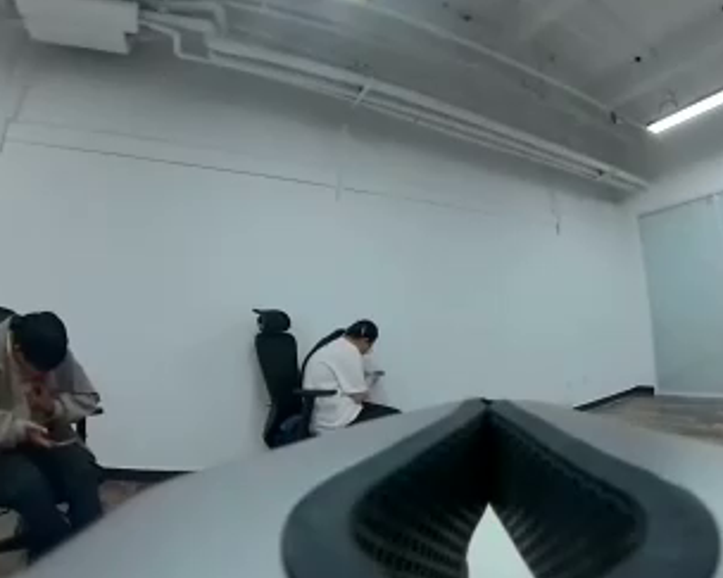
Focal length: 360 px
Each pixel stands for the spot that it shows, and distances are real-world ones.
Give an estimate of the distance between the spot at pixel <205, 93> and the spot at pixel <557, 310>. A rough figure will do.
In the real scene, the spot at pixel <205, 93> and the spot at pixel <557, 310> are separated by 3.7 metres, point to point.
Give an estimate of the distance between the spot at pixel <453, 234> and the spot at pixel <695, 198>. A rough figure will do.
In the real scene, the spot at pixel <453, 234> and the spot at pixel <695, 198> are separated by 3.1 metres, point to point.
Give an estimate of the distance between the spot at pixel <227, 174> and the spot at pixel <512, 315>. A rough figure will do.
In the real scene, the spot at pixel <227, 174> and the spot at pixel <512, 315> are separated by 2.7 metres, point to point.
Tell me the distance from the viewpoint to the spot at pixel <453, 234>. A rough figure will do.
The depth of the spot at pixel <453, 234> is 3.1 metres.
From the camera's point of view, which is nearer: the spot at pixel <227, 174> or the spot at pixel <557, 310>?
Between the spot at pixel <227, 174> and the spot at pixel <557, 310>, the lens is nearest to the spot at pixel <227, 174>.
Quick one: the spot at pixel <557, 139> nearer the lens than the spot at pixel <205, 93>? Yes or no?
no
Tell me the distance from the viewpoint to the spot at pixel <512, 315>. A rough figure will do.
The z-distance from the camera to the spot at pixel <512, 315> is 3.2 metres.
